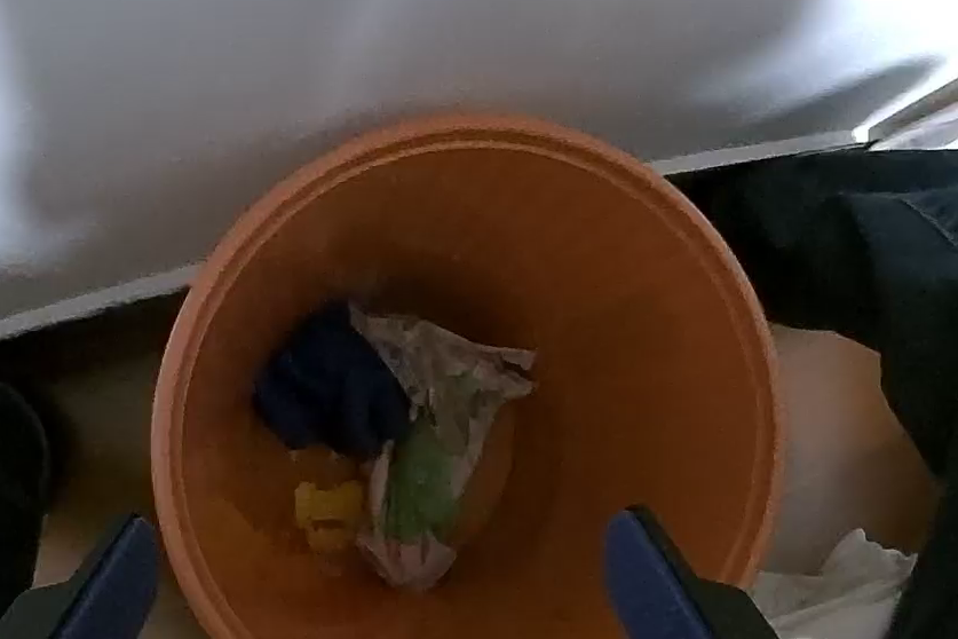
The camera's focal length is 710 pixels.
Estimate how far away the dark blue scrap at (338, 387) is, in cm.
42.8
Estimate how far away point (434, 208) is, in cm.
31.4
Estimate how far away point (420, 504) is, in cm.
43.2
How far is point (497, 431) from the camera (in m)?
0.460
